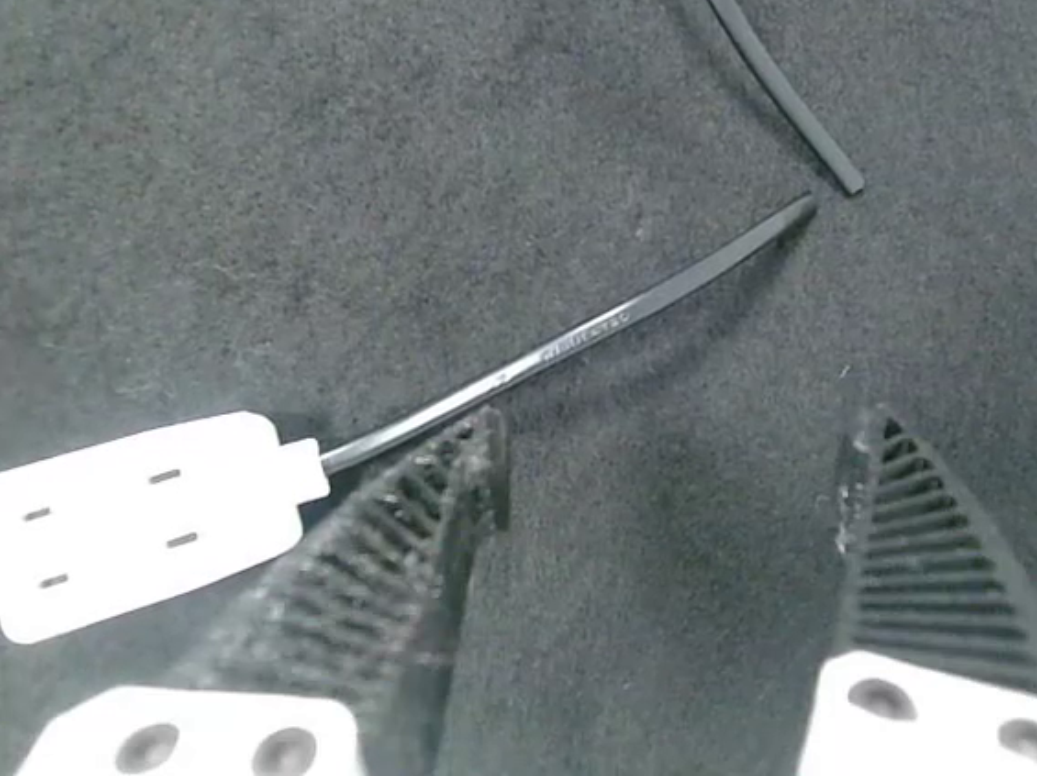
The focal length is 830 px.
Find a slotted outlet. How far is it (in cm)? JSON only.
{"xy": [147, 521], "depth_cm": 14.6}
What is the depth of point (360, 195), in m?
0.18
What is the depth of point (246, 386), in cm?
17.3
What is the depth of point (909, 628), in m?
0.09
